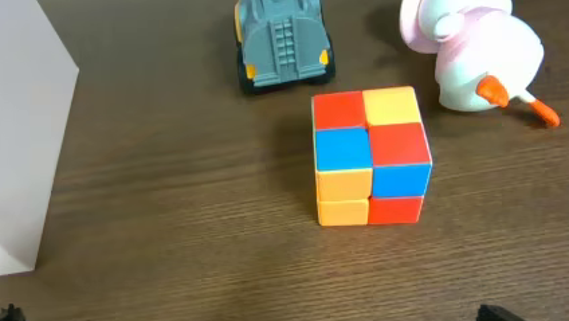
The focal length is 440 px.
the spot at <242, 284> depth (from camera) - 22.1cm
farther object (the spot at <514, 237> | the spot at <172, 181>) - the spot at <172, 181>
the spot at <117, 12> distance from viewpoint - 40.7cm
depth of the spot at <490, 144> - 26.1cm
